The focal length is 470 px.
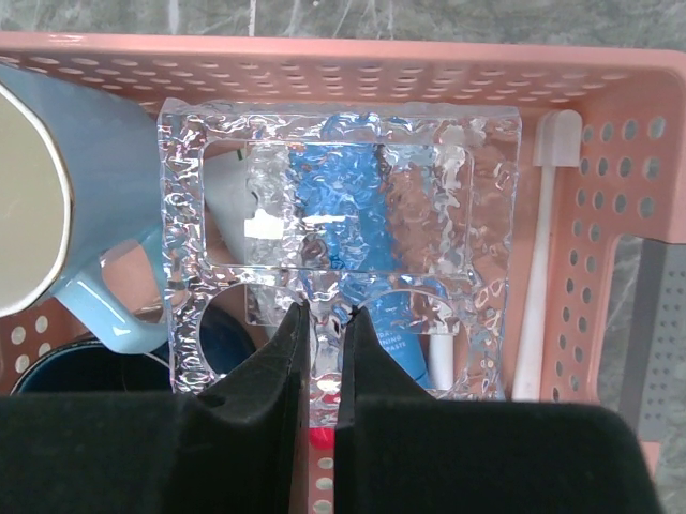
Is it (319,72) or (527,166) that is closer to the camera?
(319,72)

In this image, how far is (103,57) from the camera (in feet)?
0.54

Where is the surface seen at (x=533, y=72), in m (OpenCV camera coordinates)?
(0.069, -0.067, 0.166)

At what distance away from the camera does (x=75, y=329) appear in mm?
263

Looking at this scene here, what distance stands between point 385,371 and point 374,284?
0.05 metres

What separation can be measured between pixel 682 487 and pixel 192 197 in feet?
1.07

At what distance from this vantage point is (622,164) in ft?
0.62

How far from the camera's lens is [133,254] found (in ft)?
0.83

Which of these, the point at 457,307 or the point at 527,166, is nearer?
the point at 457,307

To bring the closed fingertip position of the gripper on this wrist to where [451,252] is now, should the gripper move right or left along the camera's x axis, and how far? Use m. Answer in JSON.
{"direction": "right", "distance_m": 0.035}

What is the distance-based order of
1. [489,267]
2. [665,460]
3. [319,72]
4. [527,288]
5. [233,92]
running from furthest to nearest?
1. [665,460]
2. [527,288]
3. [233,92]
4. [319,72]
5. [489,267]

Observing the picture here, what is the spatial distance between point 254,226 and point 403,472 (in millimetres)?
115

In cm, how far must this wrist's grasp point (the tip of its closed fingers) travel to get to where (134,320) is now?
6.7

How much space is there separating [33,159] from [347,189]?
0.10 m

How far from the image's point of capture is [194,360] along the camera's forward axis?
14.6 centimetres

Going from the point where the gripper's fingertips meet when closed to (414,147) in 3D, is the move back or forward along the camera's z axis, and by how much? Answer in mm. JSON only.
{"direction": "back", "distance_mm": 19}

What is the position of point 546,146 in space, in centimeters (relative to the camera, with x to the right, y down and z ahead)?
(9.9, -5.4, 22.3)

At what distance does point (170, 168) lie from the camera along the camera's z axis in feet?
0.44

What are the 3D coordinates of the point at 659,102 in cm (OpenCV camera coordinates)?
(11.5, -5.6, 16.5)

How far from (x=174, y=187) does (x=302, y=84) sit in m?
0.09

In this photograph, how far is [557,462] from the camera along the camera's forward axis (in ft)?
0.10

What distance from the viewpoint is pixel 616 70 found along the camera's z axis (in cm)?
15.8

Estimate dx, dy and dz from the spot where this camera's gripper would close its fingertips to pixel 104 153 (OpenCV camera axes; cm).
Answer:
(-7.8, -5.3, 0.9)

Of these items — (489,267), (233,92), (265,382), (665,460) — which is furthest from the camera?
(665,460)

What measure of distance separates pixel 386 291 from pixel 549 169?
0.466ft

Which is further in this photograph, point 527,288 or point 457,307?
point 527,288

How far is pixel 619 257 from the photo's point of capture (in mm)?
250
